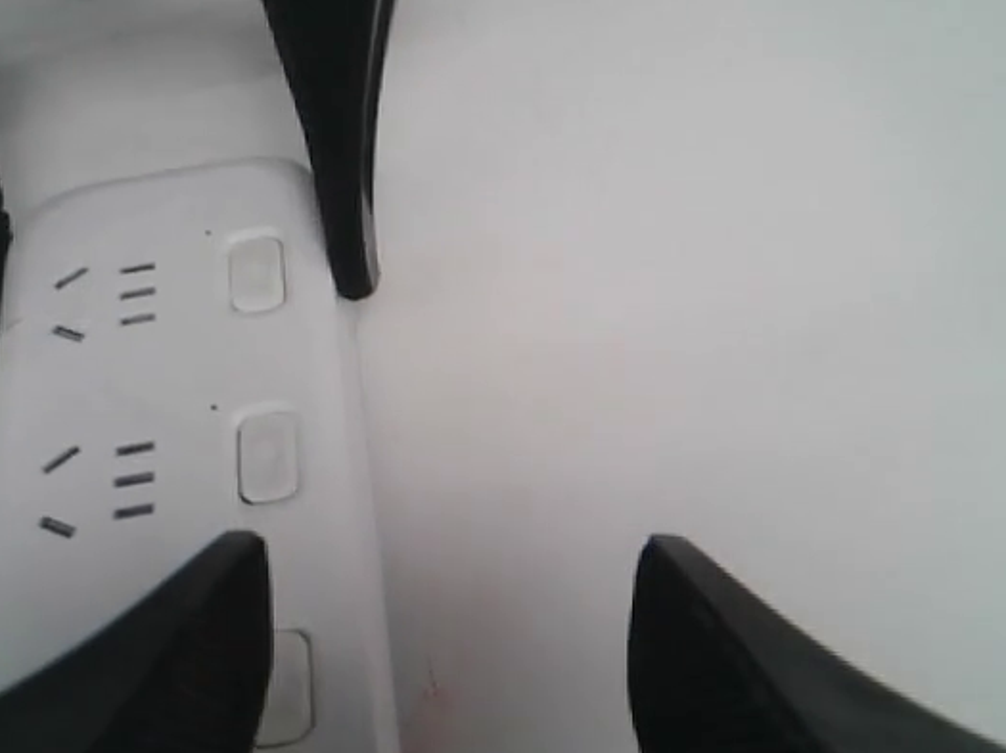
Relative to the camera, the switch at pixel 255,261 sits at a depth of 19.9 cm.
Side to side, the width of the switch at pixel 255,261 is about 1.1 cm.
